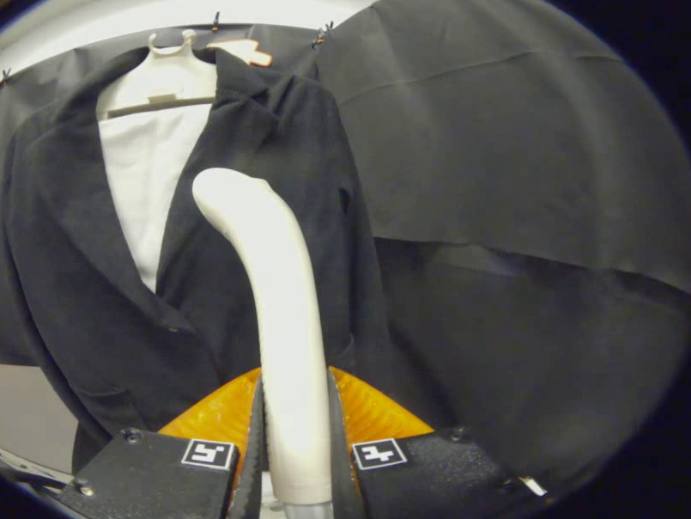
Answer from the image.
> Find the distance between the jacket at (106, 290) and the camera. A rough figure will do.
0.16 metres.
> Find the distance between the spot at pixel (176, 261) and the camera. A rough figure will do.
0.20 metres.
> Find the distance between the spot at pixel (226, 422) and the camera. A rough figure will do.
0.08 metres.
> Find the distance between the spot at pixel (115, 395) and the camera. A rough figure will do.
0.17 metres.
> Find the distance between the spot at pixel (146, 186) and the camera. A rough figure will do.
0.19 metres.
